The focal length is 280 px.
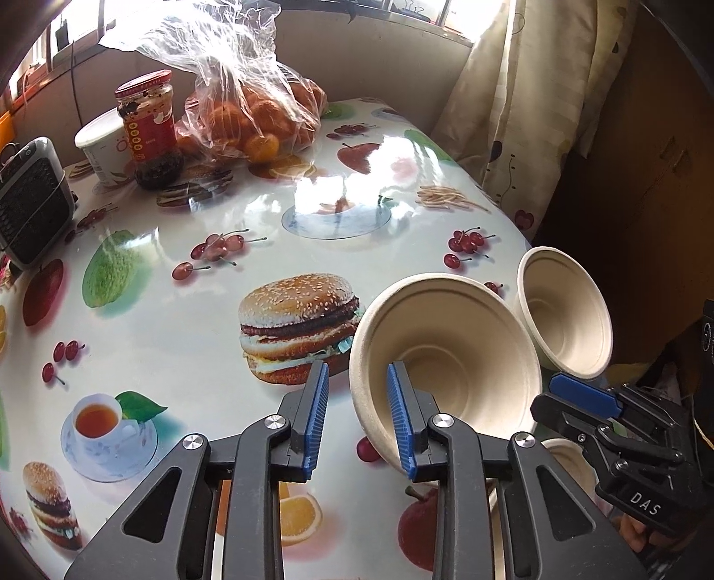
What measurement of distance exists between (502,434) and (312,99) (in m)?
0.414

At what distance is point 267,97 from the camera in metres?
0.243

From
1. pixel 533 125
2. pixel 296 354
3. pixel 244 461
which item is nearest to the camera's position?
pixel 244 461

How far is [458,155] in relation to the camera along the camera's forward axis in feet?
1.902

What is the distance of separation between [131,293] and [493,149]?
54.4cm

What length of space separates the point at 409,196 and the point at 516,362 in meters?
0.214

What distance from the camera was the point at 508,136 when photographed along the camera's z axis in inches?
14.23

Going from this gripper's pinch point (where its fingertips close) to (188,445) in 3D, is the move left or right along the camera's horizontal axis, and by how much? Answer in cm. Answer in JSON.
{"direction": "left", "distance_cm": 5.1}

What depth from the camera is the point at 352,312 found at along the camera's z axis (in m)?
0.206

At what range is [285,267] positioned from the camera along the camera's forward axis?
0.707 feet

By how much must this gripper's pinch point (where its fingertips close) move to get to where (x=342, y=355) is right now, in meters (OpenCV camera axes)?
(-0.008, 0.004, 0.057)

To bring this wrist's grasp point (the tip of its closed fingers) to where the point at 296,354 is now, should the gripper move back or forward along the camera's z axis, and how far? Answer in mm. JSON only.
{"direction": "forward", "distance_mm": 50}

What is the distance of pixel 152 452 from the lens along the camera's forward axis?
0.401 feet

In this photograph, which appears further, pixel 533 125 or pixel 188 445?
pixel 533 125

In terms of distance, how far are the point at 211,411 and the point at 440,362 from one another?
0.535 ft

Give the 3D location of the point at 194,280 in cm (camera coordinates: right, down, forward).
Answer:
(-12.9, -1.5, 19.3)

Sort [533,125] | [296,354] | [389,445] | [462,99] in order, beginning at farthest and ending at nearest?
[462,99] → [533,125] → [296,354] → [389,445]

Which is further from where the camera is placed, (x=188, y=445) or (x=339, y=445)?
(x=339, y=445)

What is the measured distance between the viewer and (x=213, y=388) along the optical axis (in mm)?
157

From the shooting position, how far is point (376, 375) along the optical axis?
0.521ft

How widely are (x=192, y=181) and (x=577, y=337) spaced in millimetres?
450

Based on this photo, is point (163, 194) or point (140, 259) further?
point (163, 194)

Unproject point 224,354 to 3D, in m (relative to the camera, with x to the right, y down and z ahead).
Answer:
(-0.089, 0.037, 0.170)

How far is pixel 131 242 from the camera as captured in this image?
0.196 meters

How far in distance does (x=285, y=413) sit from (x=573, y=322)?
286mm

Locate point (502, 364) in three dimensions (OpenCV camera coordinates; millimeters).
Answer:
(105, 46, 172)

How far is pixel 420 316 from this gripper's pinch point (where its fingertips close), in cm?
6.8
